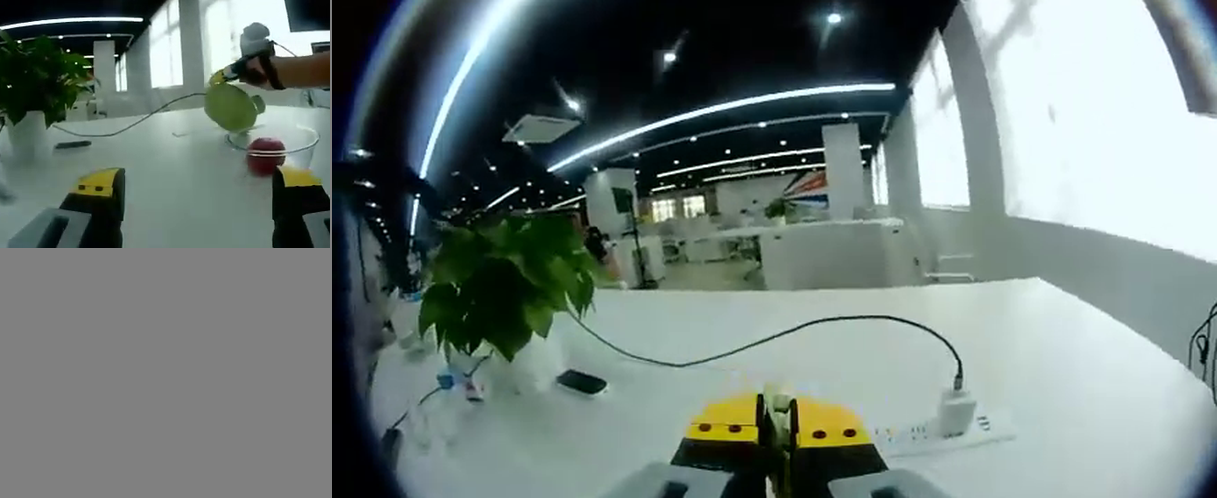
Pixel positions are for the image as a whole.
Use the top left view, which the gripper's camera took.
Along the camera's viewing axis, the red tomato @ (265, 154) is 21.9 centimetres out.
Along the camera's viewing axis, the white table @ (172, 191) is 27.7 centimetres out.
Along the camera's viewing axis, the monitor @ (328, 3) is 53.8 centimetres out.
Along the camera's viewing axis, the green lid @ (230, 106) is 46.8 centimetres out.
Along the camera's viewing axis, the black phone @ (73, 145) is 50.0 centimetres out.
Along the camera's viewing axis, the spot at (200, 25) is 228.0 centimetres out.
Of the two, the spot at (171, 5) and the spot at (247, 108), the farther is the spot at (171, 5).
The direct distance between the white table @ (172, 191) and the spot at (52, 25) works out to 496.3 centimetres.
